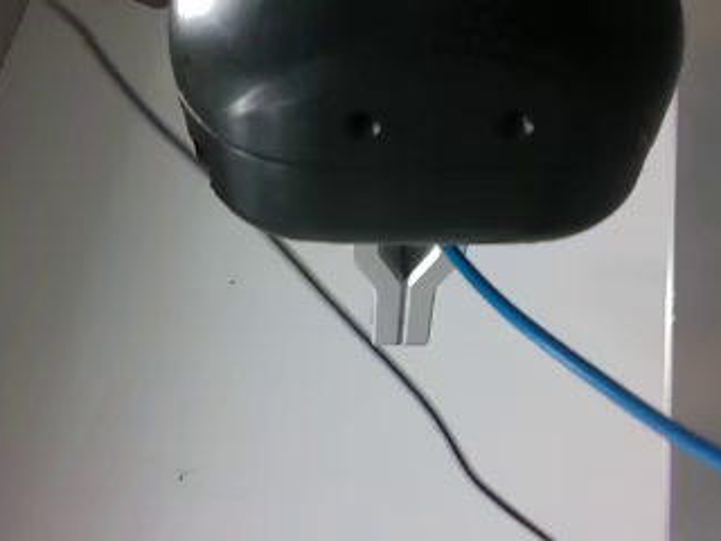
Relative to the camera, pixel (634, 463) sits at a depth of 332 millimeters.
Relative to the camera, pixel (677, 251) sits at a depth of 363 millimeters.
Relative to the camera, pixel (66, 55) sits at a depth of 927 millimeters.
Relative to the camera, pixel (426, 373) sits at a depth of 402 millimeters.
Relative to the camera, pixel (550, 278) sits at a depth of 390 millimeters.
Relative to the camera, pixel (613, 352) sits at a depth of 358 millimeters.
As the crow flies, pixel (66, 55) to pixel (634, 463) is 882 millimeters.
